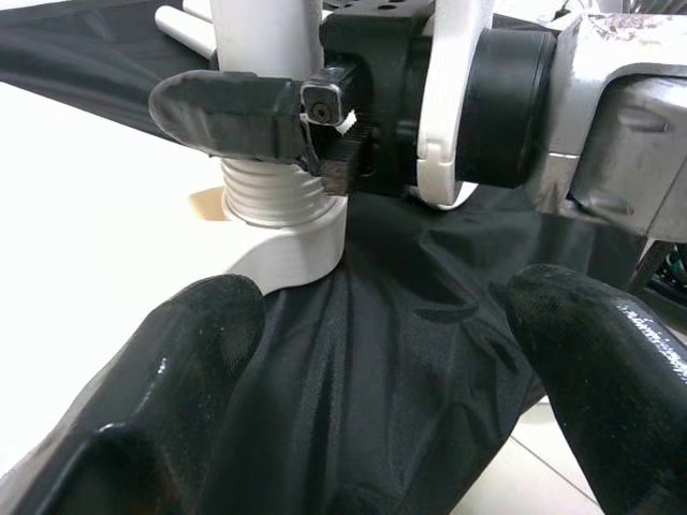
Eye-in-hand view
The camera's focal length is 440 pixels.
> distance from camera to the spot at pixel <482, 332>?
20.6 cm.
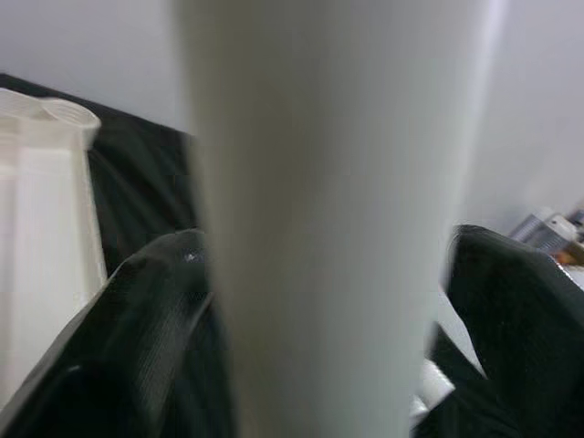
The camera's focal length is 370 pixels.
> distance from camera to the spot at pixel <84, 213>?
36.6 cm.
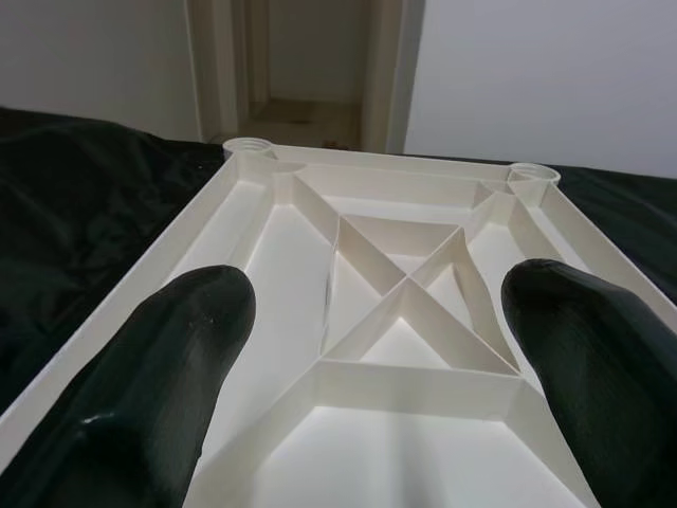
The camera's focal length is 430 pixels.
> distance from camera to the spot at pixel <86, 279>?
31.9 cm.
